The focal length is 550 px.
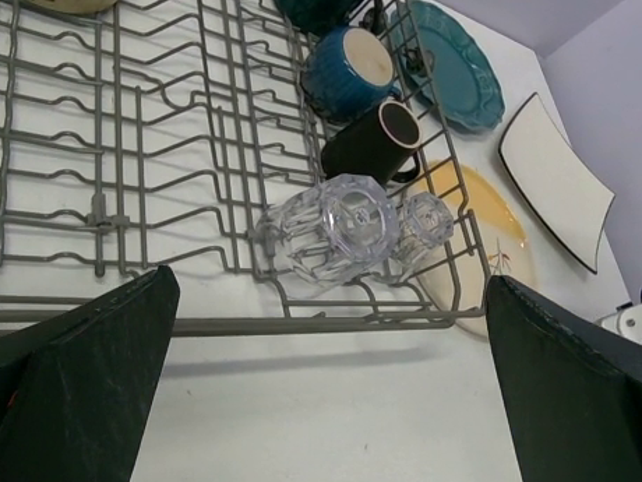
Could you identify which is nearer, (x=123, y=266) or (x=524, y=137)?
(x=123, y=266)

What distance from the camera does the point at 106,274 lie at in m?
0.368

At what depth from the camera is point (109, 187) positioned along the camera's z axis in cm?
39.1

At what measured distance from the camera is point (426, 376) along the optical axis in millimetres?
495

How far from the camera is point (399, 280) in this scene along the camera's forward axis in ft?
1.654

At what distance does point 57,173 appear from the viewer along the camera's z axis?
37.1 cm

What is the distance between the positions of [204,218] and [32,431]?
1.131ft

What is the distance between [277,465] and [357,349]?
0.118m

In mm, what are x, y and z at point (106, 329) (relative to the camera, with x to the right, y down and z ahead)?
(-43, 17, 112)

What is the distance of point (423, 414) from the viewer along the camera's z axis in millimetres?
477

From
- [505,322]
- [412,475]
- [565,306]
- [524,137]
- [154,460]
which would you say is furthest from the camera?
[524,137]

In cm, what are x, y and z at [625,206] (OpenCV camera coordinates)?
(49.1, -5.6, 84.8)

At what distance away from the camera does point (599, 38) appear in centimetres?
89.6

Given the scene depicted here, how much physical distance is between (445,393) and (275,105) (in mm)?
311

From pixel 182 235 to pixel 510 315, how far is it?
1.050ft

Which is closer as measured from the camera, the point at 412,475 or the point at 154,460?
the point at 154,460

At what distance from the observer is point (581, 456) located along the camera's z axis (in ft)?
0.288

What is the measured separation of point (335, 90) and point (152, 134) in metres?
0.174

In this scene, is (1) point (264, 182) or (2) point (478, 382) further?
(2) point (478, 382)

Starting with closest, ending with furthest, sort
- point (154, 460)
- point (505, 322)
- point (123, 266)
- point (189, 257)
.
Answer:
point (505, 322) → point (154, 460) → point (123, 266) → point (189, 257)

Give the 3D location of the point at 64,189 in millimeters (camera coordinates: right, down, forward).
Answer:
(-171, -35, 373)

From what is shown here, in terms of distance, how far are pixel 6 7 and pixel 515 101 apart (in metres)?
0.680

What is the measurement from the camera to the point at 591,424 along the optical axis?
84mm
